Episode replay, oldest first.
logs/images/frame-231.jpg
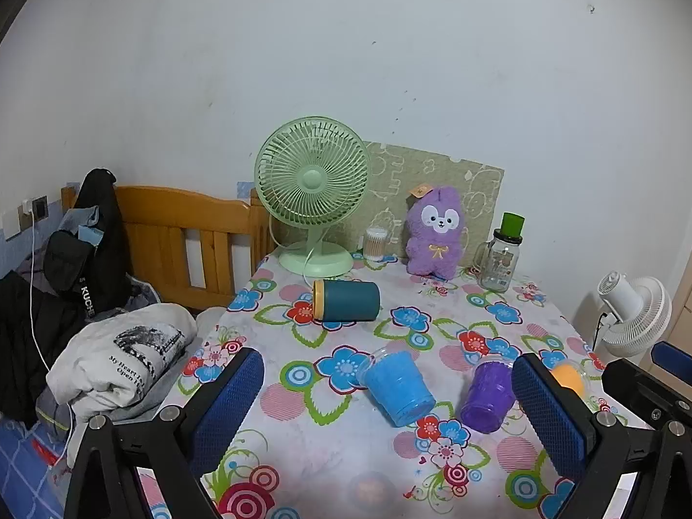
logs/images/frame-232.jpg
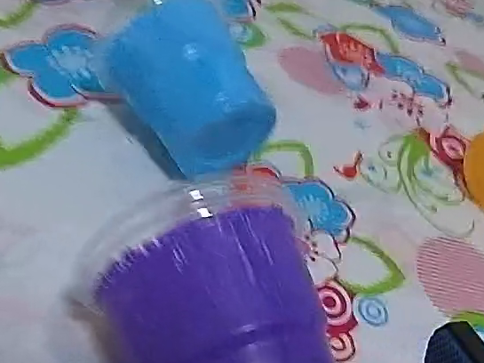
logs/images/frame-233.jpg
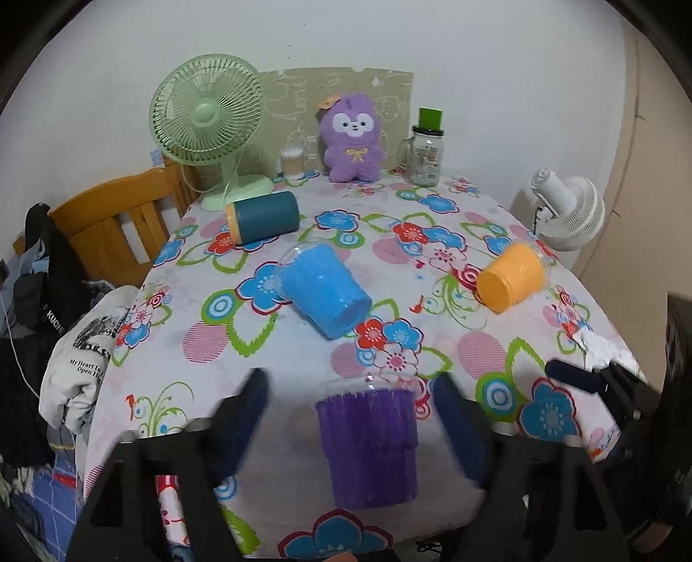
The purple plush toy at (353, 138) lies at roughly 500 mm from the camera.
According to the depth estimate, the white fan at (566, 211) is 586 mm from the camera.
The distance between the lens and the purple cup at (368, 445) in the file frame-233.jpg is 122 mm.
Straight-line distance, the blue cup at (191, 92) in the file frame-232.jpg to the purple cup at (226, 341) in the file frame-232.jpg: 132 mm.
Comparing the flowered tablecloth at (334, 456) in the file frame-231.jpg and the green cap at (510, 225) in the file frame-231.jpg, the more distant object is the green cap.
